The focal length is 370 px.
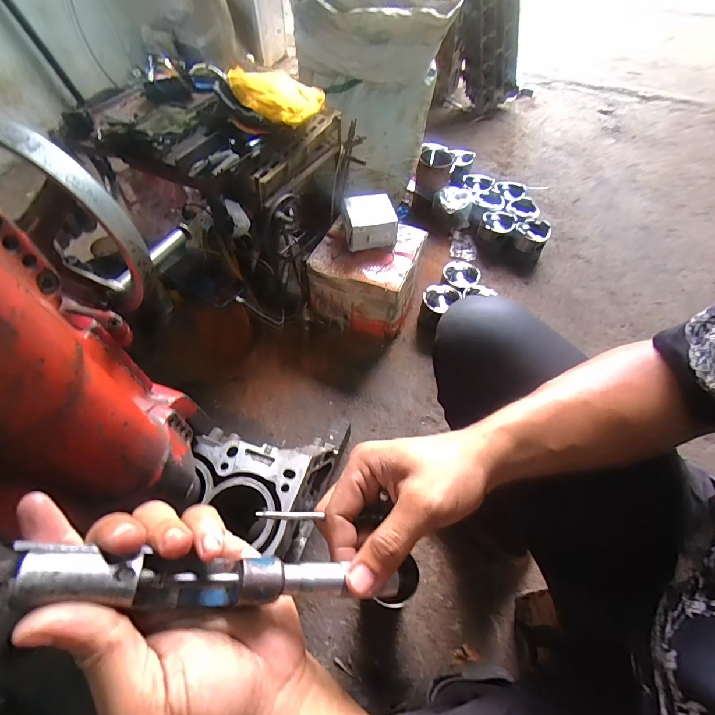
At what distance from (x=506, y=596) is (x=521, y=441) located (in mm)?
503

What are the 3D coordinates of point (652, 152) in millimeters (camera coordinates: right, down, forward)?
(1123, -778, 1422)

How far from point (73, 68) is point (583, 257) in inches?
73.53

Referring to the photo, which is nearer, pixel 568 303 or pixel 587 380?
pixel 587 380

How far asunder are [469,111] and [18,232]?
186.7cm

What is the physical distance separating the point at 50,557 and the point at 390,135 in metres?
1.145

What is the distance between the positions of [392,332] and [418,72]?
0.692 meters

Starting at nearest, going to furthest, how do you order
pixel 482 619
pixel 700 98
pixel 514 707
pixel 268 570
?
pixel 268 570, pixel 514 707, pixel 482 619, pixel 700 98

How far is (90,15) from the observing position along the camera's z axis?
51.26 inches

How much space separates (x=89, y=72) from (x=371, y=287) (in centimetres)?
149.9

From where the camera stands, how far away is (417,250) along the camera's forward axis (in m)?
0.851

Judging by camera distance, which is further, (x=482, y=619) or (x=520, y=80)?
(x=520, y=80)

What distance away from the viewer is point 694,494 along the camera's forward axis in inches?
14.73

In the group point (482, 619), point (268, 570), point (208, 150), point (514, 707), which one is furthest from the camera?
point (208, 150)

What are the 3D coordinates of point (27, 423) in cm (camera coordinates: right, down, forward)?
(-17.7, 3.5, 20.0)

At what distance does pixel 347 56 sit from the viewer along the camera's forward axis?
899mm

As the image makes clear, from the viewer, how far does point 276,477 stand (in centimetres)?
45.6

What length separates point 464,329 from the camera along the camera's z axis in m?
0.402

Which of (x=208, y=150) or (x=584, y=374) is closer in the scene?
(x=584, y=374)

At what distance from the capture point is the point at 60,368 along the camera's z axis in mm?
208

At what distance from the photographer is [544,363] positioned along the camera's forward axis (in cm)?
39.4

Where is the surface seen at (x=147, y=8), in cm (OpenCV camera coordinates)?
(-47.4, -78.9, 84.5)

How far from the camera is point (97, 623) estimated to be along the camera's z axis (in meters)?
0.151
